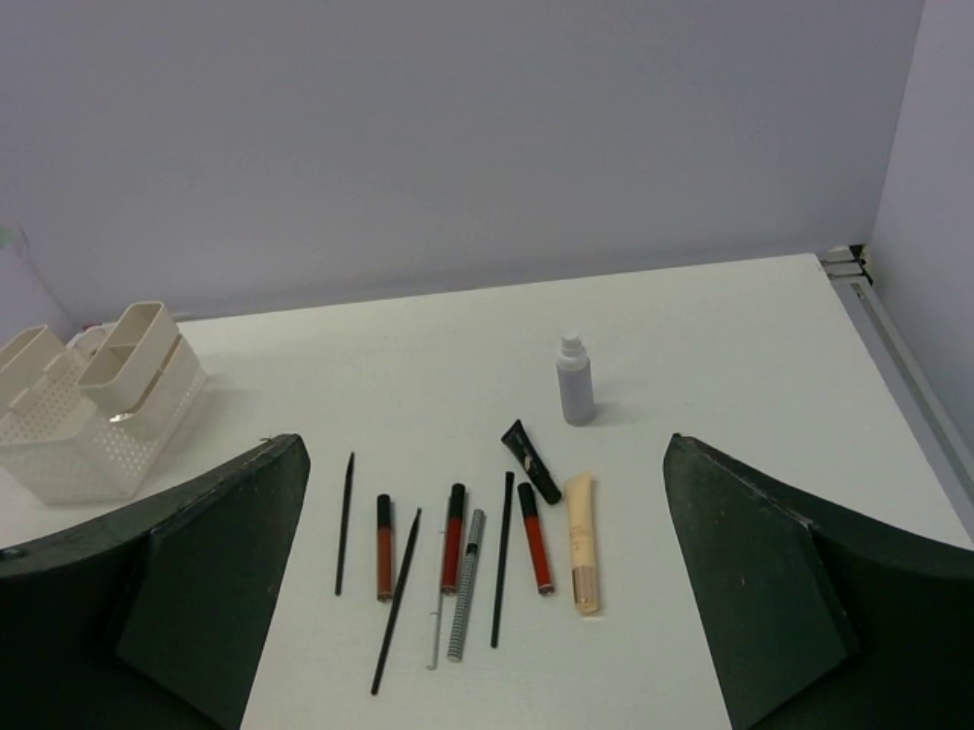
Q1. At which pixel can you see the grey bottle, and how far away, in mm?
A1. 576,382, 546 mm

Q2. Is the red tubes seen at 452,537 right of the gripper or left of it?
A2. left

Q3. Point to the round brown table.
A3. No round brown table in view

